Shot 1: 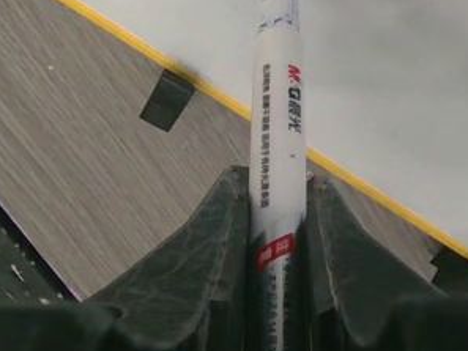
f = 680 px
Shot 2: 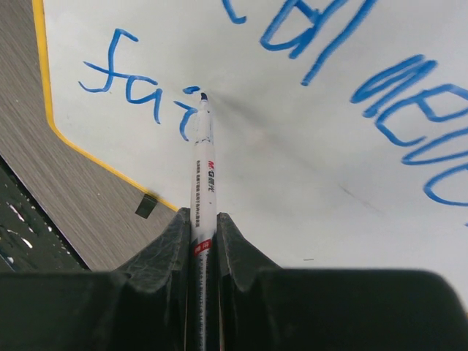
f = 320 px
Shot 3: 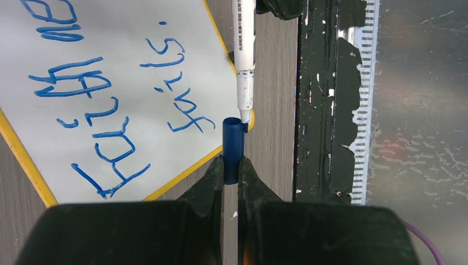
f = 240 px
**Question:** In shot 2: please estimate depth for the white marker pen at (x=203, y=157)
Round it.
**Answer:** 5 inches

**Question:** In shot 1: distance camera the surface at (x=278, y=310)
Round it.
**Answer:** 4 inches

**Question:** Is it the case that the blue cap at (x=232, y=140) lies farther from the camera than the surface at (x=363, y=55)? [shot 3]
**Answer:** no

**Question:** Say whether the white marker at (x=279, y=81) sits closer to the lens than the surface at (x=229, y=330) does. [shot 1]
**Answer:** no

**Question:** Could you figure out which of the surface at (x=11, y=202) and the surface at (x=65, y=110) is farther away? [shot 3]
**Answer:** the surface at (x=11, y=202)

